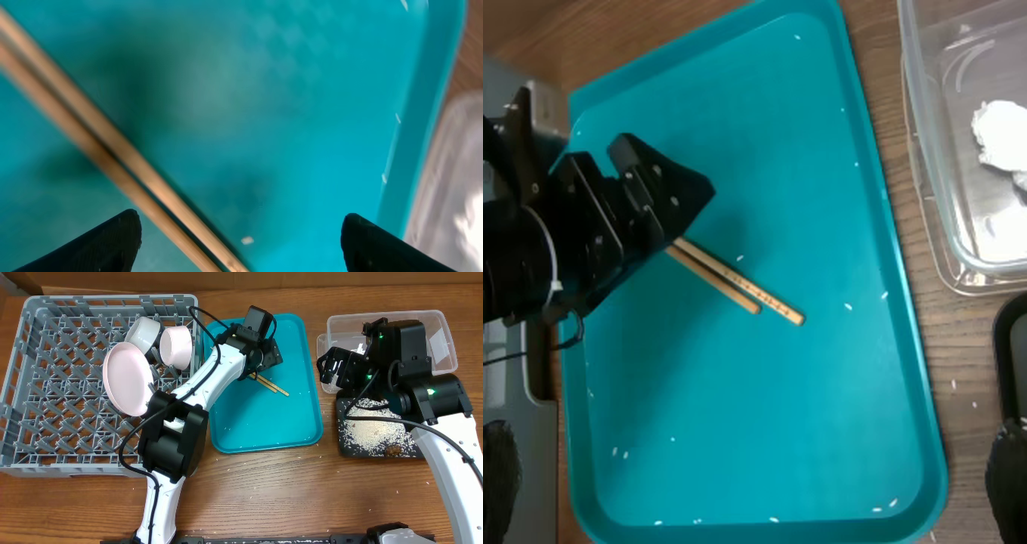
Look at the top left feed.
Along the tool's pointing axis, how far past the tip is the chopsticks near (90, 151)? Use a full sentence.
In the pointing direction, the distance still to close between the jaws and the chopsticks near (90, 151) is 30 millimeters.
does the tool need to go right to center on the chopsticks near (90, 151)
nope
